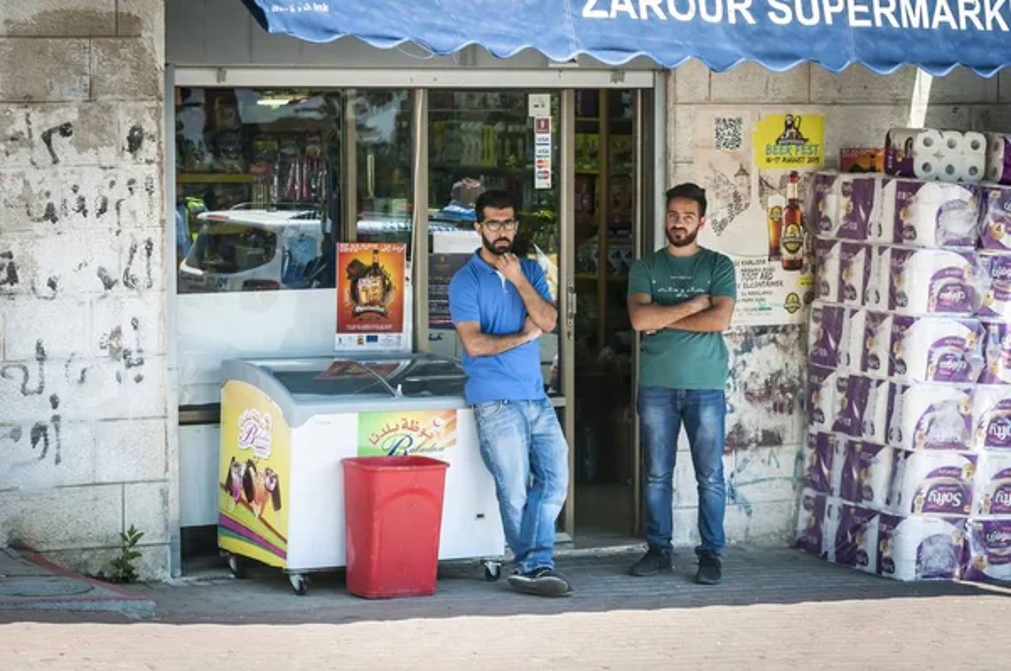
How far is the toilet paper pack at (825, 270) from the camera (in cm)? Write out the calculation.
Endpoints: (827, 239), (825, 302)
Physical size ≈ 33.5 cm
Apparent size = √((827 − 825)² + (302 − 239)²) = 63 px
Focal length ≈ 1960 px
Distance = focal length × physical size / apparent size = 1960 × 33.5 / 63 = 1042.2 cm
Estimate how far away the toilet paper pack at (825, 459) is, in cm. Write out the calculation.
Endpoints: (828, 433), (819, 492)
Physical size ≈ 32.4 cm
Apparent size = √((828 − 819)² + (492 − 433)²) = 60 px
Distance = focal length × physical size / apparent size = 1960 × 32.4 / 60 = 1058.4 cm
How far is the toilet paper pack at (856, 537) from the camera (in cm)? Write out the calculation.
Endpoints: (858, 505), (858, 570)
Physical size ≈ 33.7 cm
Apparent size = 570 − 505 = 65 px
Distance = focal length × physical size / apparent size = 1960 × 33.7 / 65 = 1016.2 cm
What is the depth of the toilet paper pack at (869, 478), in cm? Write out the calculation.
Endpoints: (872, 443), (862, 505)
Physical size ≈ 32.6 cm
Apparent size = √((872 − 862)² + (505 − 443)²) = 63 px
Distance = focal length × physical size / apparent size = 1960 × 32.6 / 63 = 1014.2 cm
